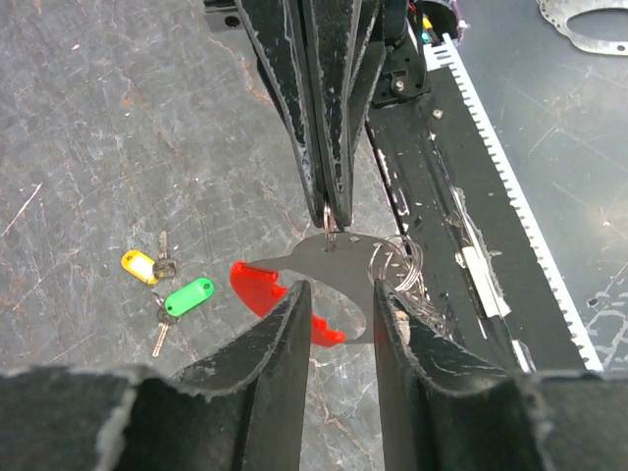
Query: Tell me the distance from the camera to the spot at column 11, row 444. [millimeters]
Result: 32 mm
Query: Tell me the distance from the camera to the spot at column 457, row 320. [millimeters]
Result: 380 mm
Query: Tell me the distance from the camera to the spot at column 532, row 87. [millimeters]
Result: 458 mm
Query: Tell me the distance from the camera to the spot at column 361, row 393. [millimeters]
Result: 369 mm
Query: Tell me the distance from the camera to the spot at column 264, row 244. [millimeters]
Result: 433 mm
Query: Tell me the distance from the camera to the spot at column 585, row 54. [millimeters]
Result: 465 mm
